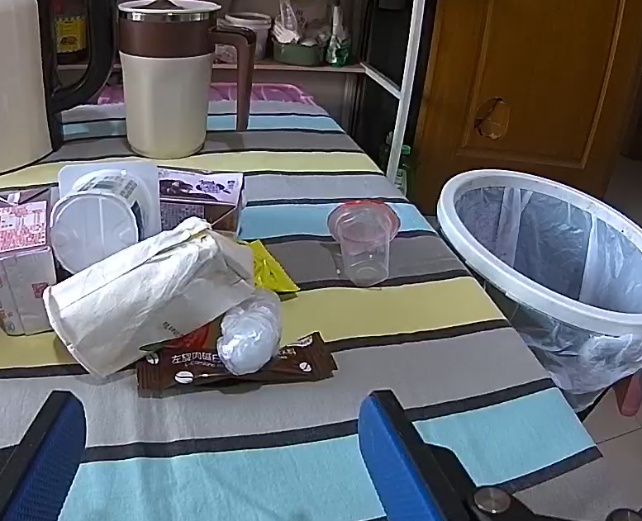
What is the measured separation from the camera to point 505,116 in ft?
4.53

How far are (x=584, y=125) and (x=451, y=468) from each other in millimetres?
1678

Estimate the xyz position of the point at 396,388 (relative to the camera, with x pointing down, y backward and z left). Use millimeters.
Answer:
(63, -249, -39)

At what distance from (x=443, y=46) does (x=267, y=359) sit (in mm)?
1231

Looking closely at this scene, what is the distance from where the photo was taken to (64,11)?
1059 mm

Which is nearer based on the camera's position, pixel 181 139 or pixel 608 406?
pixel 181 139

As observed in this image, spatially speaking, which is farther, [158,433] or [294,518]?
[158,433]

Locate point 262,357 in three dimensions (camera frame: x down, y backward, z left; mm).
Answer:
(43, -221, 25)

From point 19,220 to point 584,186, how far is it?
1.77m

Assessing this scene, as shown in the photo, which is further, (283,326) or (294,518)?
(283,326)

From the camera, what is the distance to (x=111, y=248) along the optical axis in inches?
9.18

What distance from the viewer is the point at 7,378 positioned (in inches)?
8.15

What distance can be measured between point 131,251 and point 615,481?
264 mm

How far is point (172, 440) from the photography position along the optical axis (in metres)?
0.20

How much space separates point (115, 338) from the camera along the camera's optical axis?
20.6cm

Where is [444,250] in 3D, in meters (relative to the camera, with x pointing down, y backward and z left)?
(-0.007, -0.368, -0.092)

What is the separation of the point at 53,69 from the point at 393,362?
385mm

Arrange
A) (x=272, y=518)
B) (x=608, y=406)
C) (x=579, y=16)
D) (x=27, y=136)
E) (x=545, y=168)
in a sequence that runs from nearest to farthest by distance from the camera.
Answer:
(x=272, y=518), (x=27, y=136), (x=608, y=406), (x=579, y=16), (x=545, y=168)

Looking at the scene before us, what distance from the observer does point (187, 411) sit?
0.21 m

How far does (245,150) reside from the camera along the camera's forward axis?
0.47 metres

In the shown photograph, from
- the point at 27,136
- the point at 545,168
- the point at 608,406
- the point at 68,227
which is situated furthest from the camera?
the point at 545,168

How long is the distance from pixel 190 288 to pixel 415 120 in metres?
1.27

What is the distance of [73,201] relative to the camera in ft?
0.76
